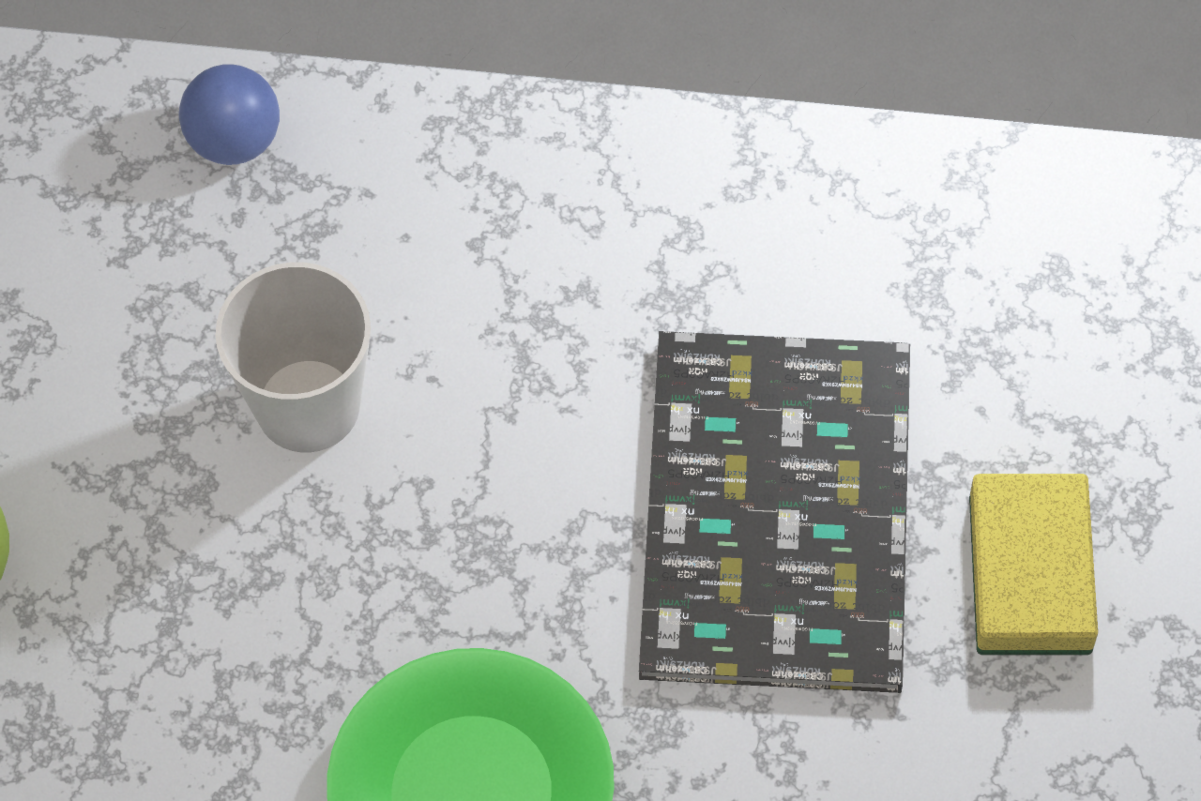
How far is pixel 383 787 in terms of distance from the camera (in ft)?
5.935

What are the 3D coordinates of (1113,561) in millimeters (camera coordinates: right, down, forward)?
(275, 86, 1868)

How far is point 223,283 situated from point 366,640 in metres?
0.233

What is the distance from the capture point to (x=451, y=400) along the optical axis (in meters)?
1.917

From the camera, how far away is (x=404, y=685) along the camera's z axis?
1.825 metres

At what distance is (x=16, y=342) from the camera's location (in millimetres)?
1937

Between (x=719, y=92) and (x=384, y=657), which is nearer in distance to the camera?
(x=384, y=657)

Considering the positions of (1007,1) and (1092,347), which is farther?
(1007,1)

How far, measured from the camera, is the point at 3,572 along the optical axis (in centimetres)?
184.2

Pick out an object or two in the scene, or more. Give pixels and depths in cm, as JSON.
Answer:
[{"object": "sponge", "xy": [1033, 564], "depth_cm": 183.9}, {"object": "book", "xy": [777, 513], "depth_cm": 187.0}]

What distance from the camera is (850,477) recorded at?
1.879 meters

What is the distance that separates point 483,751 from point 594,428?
0.199 metres

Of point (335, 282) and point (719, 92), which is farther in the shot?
point (719, 92)

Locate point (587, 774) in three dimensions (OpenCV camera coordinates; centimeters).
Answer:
(-0.7, 19.4, 180.3)

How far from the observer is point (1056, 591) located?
6.009ft

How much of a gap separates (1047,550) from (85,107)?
610mm

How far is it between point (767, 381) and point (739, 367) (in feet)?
0.058

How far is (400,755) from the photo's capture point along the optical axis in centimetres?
181.9
